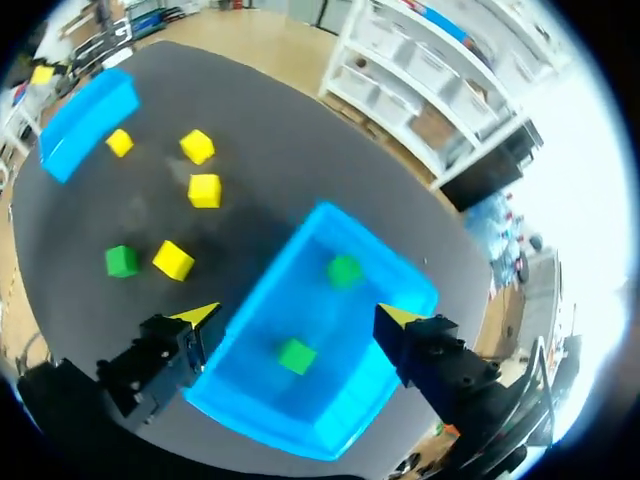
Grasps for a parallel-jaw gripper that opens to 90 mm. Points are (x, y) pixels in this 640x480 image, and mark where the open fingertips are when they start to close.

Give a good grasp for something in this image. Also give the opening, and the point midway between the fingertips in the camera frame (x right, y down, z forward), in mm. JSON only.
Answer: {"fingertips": [[187, 195], [228, 194]], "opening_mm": 55, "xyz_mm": [-124, -48, 239]}

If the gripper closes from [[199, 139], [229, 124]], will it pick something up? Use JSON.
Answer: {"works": false, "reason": "finger_hits_object"}

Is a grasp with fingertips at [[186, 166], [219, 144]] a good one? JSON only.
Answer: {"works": true}

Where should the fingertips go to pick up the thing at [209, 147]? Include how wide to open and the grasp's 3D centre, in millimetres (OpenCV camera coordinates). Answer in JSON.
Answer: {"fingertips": [[183, 160], [213, 141]], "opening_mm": 52, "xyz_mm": [-152, -116, 252]}

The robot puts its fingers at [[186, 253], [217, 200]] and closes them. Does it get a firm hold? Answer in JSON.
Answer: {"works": false, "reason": "finger_hits_object"}

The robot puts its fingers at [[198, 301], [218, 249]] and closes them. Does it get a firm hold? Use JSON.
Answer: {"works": false, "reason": "misses"}

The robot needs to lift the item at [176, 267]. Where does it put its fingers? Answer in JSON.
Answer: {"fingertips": [[158, 270], [199, 254]]}

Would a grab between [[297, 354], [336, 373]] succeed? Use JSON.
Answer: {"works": false, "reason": "finger_hits_object"}

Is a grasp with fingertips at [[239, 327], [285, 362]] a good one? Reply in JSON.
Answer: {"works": false, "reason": "finger_hits_object"}

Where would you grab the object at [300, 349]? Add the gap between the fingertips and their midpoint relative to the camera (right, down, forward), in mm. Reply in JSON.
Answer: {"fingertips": [[272, 340], [314, 364]], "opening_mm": 55, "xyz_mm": [-15, 130, 204]}

